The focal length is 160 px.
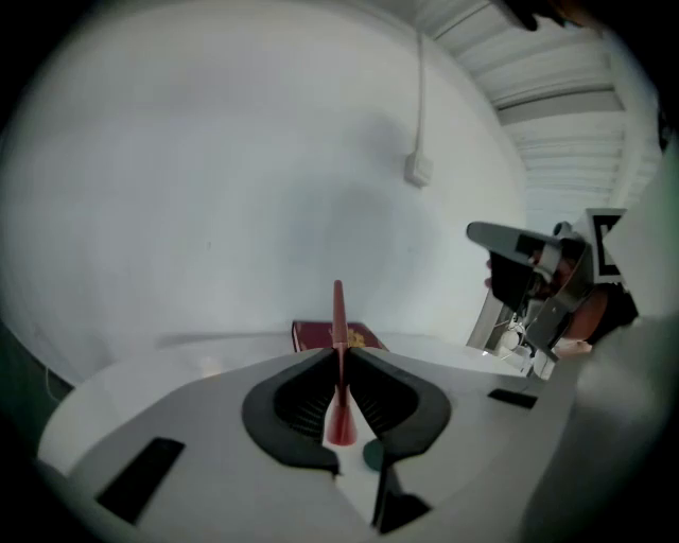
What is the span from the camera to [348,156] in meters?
0.37

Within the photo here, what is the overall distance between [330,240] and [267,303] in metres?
0.23

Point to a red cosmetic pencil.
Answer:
(340, 314)

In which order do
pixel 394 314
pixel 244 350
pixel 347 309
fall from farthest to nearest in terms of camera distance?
pixel 394 314, pixel 347 309, pixel 244 350

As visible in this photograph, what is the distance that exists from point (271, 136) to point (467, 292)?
3.560 ft

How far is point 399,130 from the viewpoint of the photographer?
0.40m

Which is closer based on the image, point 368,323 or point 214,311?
point 214,311

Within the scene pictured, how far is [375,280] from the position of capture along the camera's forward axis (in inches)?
19.27

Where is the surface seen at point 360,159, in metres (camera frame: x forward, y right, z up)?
(0.384, 0.055, 0.303)

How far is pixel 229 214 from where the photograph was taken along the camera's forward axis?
1.004ft

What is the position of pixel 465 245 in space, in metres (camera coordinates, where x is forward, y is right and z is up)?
(0.650, 0.601, 0.120)

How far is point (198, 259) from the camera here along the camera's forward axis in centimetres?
29.9

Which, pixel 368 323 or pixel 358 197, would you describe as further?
pixel 368 323

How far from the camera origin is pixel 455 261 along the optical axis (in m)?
0.64

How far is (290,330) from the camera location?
1.385 feet

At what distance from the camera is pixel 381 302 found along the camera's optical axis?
0.52 m

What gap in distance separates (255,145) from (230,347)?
0.46 m

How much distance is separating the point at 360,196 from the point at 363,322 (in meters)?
0.39
